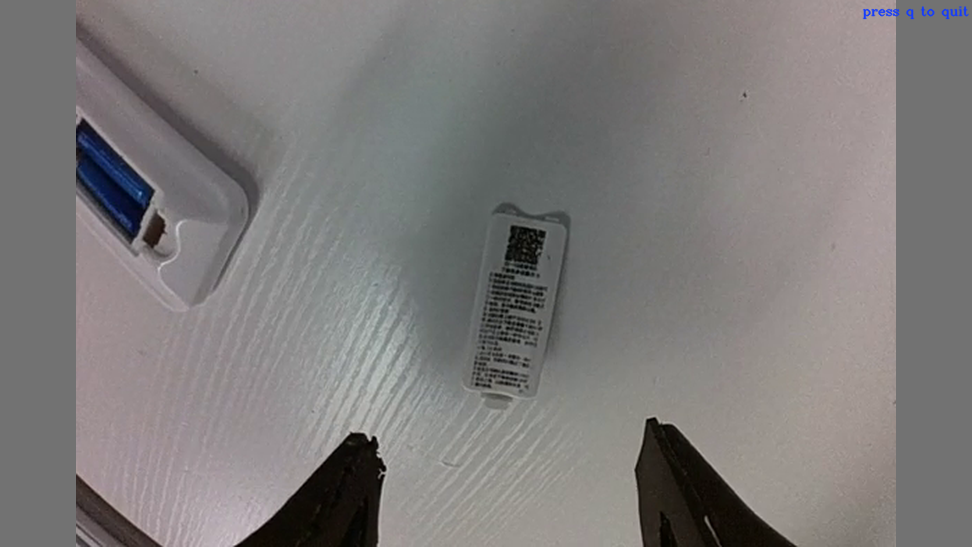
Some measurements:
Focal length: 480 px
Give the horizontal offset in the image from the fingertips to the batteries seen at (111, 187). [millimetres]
left by 131
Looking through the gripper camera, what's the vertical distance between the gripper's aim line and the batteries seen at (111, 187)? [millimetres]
up by 43
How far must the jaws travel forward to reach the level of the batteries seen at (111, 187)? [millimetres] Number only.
53
